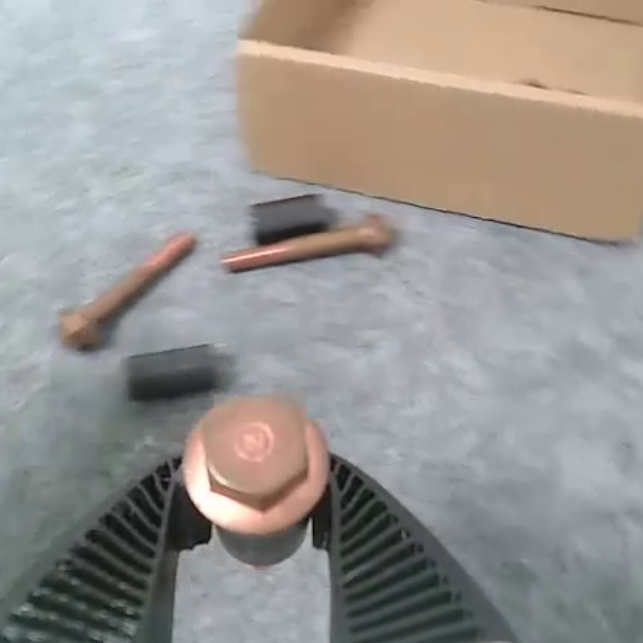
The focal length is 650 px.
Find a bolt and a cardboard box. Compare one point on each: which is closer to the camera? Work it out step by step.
Bolt: at (373, 236), depth ≈ 29.0 cm
Cardboard box: at (556, 117), depth ≈ 25.1 cm
Depths: 25.1 < 29.0
Closer to the camera: cardboard box
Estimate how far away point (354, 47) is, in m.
0.384
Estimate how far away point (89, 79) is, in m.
0.381
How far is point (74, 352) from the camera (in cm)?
27.7
